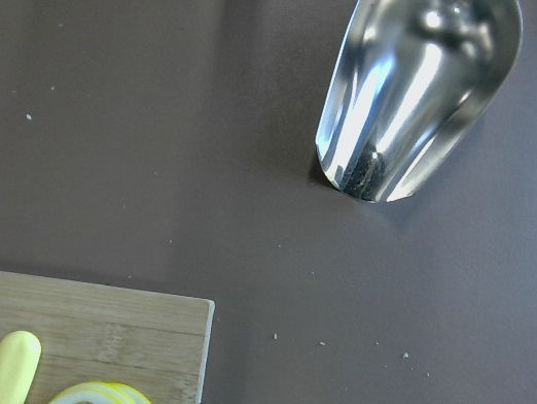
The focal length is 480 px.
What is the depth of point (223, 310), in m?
0.29
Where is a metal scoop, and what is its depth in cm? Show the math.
Location: (414, 93)
Endpoints: (334, 69), (481, 112)
Size in the image = sqrt((481 - 334)**2 + (112 - 69)**2) = 153 px
True size ~ 9.4 cm
Distance from the camera = focal length * true size / size in the image = 480 * 9.4 / 153 = 29.5 cm
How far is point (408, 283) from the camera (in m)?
0.30
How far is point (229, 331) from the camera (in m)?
0.29
